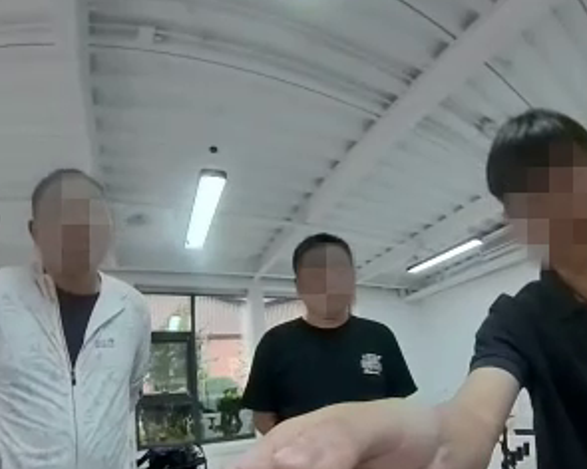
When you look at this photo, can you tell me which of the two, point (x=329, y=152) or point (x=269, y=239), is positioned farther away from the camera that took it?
point (x=269, y=239)
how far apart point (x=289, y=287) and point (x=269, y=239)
1.03 m
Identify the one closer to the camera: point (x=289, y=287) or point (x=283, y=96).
point (x=283, y=96)
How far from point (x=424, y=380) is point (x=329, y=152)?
4.00 m
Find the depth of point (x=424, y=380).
4.28 m
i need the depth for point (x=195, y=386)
3.33 m
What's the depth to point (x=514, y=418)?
2.83 m
